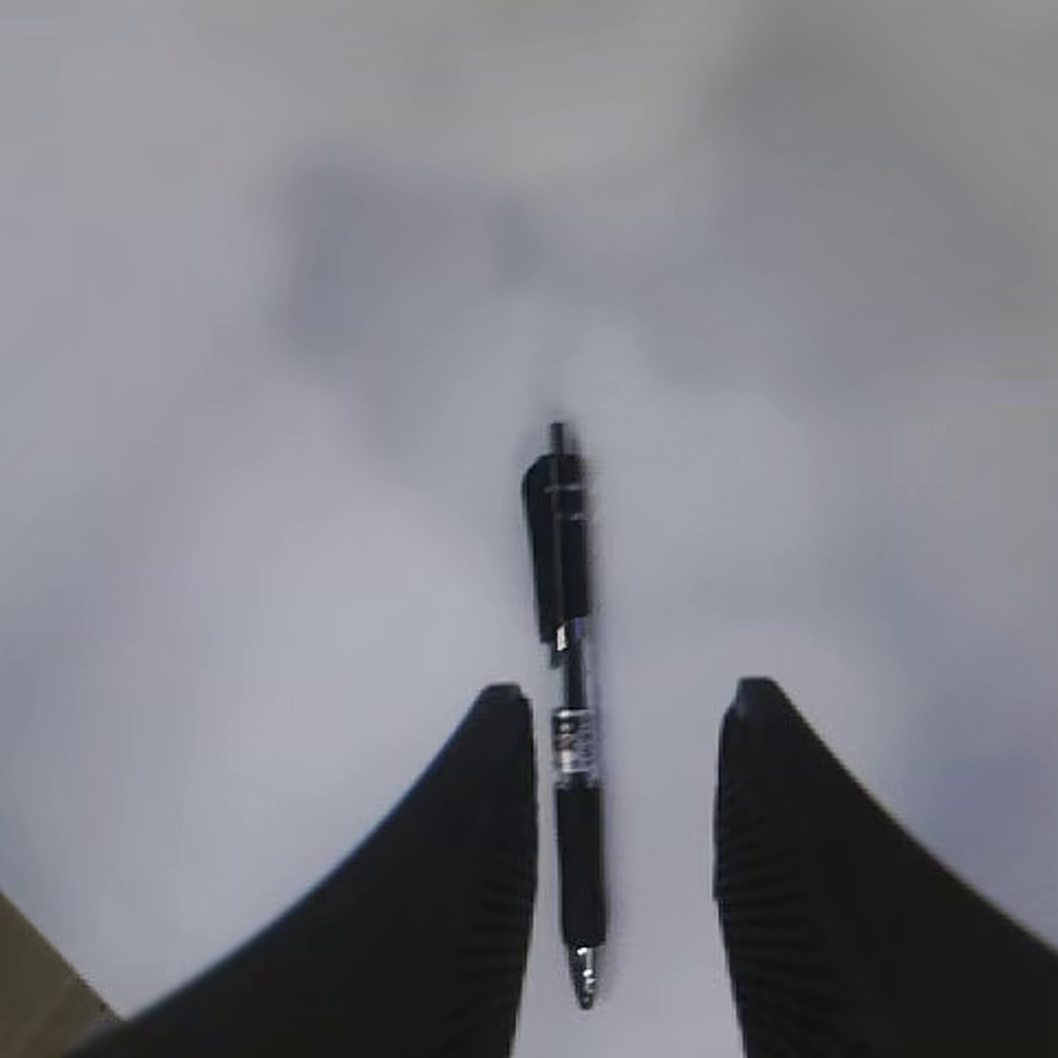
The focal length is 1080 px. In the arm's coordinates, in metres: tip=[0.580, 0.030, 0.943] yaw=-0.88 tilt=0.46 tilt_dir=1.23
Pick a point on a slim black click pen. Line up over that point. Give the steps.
Slim black click pen: pixel (563, 730)
Where the gripper would land: (758, 561)
Gap right in the picture ≈ -0.048 m
Gap up in the picture ≈ -0.042 m
Picture right, in the arm's axes = (cos(yaw), sin(yaw)) = (cos(-0.88), sin(-0.88)) = (0.637, -0.771)
Picture up, in the arm's axes = (-sin(yaw), cos(yaw)) = (0.771, 0.637)
Move = gap right * picture right + gap up * picture up = -0.048 * (0.637, -0.771) + (-0.042) * (0.771, 0.637) = (-0.063, 0.010) m
Goal = tip + move = (0.580, 0.030) + (-0.063, 0.010) = (0.517, 0.040) m
Distance to move = sqrt((-0.063)^2 + 0.010^2) = 0.064 m
Already lined up (within 0.02 m)? 0.064 >= 0.02, so no
